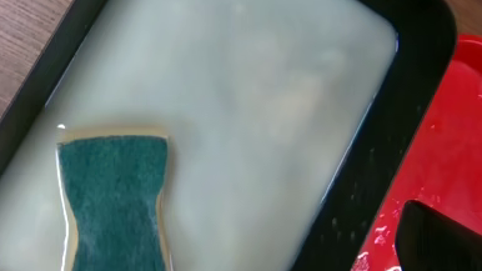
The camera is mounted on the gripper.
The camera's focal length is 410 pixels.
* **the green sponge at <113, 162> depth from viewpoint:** 20 cm
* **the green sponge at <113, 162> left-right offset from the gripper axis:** 4 cm to the left
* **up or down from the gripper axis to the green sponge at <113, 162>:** down
